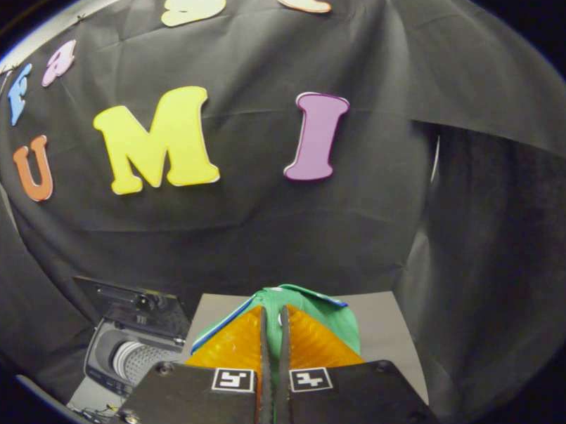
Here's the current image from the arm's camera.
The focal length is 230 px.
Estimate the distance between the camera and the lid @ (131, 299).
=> around 38.5 cm
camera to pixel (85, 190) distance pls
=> around 54.4 cm
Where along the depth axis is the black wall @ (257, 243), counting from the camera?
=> around 70.3 cm
